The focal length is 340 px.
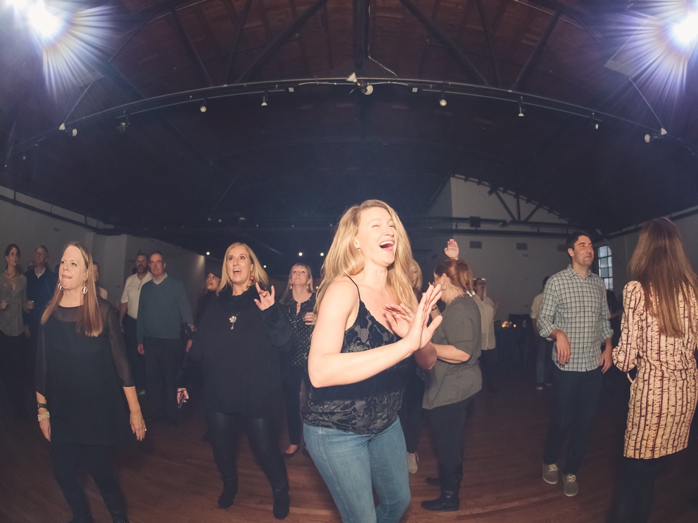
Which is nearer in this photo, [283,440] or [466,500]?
[466,500]

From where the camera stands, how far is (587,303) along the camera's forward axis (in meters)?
2.48

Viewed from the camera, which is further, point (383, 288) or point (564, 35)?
point (564, 35)

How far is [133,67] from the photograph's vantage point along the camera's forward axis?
18.1 ft

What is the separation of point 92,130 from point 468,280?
5892mm

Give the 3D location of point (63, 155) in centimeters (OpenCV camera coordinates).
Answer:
(-251, -94, 315)

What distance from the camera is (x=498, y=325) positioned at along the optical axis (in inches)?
366

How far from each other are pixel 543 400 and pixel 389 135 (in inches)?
268

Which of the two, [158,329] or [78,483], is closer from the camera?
[78,483]

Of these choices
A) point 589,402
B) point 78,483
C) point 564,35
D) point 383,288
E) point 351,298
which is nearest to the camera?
point 351,298

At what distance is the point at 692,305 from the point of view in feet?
4.94

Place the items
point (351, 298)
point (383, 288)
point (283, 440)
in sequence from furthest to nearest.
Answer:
point (283, 440) → point (383, 288) → point (351, 298)

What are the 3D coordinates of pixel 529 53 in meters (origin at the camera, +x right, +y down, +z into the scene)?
(2.81, -3.22, 5.17)

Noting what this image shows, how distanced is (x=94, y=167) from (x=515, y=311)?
1263cm

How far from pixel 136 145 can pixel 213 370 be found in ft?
22.7

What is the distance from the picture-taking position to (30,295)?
97.2 inches

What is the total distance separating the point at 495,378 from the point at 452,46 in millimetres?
6207

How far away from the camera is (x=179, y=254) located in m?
15.1

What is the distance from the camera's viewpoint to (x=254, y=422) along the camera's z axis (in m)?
2.31

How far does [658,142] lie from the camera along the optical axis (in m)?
5.48

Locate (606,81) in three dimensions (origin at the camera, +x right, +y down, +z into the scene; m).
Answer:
(4.17, -2.91, 5.31)

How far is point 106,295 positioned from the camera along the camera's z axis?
362cm

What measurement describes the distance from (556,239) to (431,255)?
471cm
